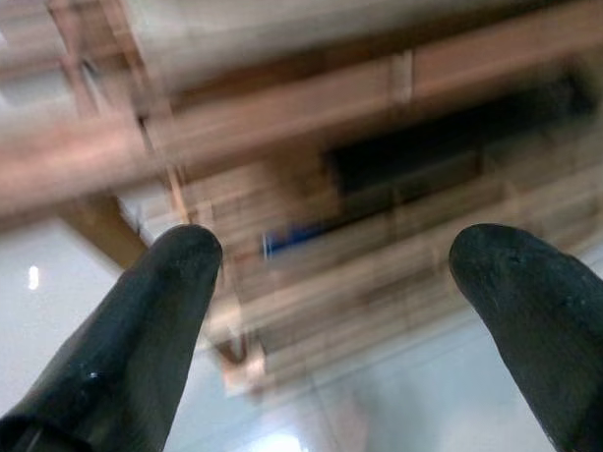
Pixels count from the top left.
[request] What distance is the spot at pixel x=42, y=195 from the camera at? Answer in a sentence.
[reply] The spot at pixel x=42, y=195 lies at roughly 12.8 centimeters from the camera.
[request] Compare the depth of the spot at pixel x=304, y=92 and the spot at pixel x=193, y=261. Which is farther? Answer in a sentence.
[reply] Of the spot at pixel x=304, y=92 and the spot at pixel x=193, y=261, the more distant from the viewpoint is the spot at pixel x=304, y=92.
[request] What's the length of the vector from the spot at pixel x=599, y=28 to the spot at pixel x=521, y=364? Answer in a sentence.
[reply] Between the spot at pixel x=599, y=28 and the spot at pixel x=521, y=364, the distance is 16.1 centimeters.
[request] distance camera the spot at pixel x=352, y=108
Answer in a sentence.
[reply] The camera sees the spot at pixel x=352, y=108 at a depth of 14.5 centimeters.
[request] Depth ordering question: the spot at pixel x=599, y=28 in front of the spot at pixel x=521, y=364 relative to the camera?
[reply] no
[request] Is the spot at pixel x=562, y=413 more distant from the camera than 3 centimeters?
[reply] yes
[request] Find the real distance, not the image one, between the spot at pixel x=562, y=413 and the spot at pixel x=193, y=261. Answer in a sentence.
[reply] The Euclidean distance from the spot at pixel x=562, y=413 to the spot at pixel x=193, y=261 measures 7.7 centimeters.
